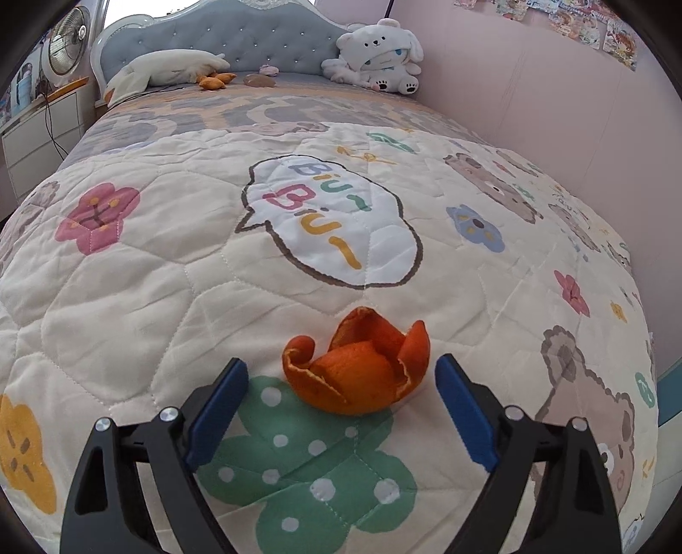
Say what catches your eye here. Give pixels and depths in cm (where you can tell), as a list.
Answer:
- quilted bedspread (128, 307): 10.7 cm
- pink wall (554, 107)
- orange peel (358, 373): 10.2 cm
- white plush toy (375, 60)
- pillow (166, 70)

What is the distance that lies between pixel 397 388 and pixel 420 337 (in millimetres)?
25

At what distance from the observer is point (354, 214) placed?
0.683 feet

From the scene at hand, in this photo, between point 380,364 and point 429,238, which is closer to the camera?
point 380,364

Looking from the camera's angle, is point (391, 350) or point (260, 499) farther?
point (391, 350)

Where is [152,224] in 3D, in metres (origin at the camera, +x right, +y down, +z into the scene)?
(-0.133, -0.047, 0.146)

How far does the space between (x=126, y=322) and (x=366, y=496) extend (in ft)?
0.464

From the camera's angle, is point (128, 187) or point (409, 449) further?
point (128, 187)

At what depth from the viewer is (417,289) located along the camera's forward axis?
0.171m

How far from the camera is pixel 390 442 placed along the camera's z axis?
104mm

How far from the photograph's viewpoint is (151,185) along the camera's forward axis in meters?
0.169

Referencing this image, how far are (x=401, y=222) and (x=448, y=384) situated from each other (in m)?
0.155

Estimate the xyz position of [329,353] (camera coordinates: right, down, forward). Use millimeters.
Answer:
(-5, 26, 108)

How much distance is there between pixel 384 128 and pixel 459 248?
417 mm

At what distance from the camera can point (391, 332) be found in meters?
0.116

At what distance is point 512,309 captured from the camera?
0.184 m

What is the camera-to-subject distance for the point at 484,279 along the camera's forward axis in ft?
0.651

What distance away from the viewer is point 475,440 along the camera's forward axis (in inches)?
2.75
